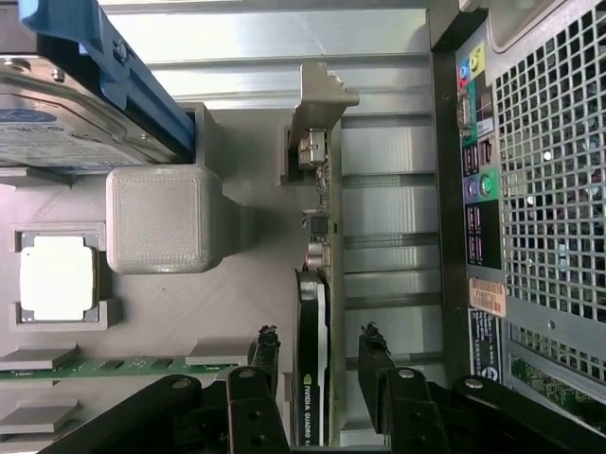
### What's the z-distance of the metal bracket @ (320, 99) from the camera (inches)? Number only.
4.7

### Quick one: the point at (593, 291) or the point at (43, 270), which is farther out from the camera?
point at (43, 270)

### What is the depth value of the point at (329, 129) (inches)? Number only.
6.2

